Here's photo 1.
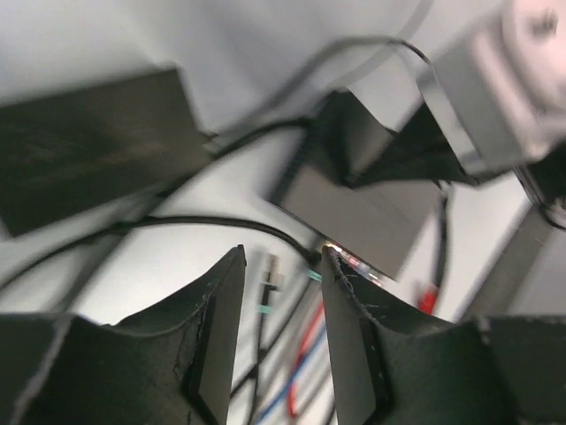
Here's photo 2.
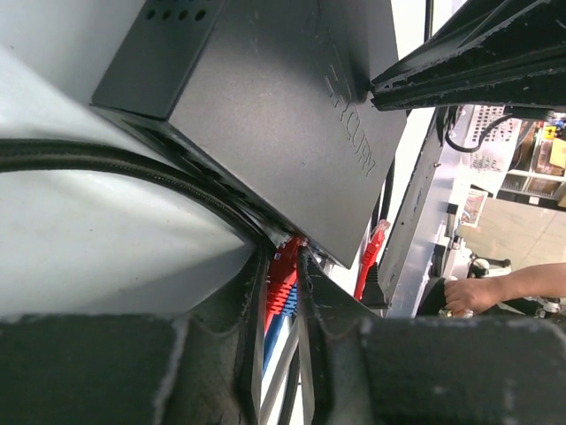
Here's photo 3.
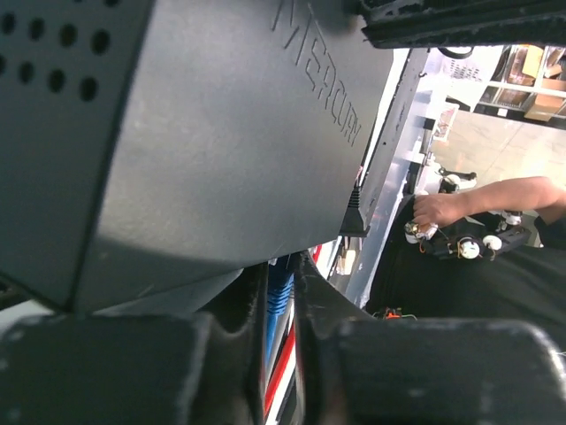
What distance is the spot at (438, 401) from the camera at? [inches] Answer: 1.2 inches
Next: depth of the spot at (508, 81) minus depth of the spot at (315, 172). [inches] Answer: 137.8 inches
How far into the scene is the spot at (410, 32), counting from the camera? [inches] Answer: 3.7 inches
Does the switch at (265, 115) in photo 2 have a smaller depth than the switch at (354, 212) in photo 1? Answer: Yes
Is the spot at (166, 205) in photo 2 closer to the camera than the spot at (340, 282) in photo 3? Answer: Yes
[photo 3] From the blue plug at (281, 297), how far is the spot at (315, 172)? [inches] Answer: 1.9 inches
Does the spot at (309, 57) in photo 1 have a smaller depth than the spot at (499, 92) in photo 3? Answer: Yes
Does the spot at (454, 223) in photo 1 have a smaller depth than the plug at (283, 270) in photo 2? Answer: No
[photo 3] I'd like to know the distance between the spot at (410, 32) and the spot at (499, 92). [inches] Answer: 176.1 inches
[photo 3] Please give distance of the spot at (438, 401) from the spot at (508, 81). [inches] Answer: 178.1 inches
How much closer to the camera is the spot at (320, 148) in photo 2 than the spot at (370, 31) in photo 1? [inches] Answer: 6.4 inches
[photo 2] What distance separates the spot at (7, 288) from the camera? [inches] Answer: 2.9 inches
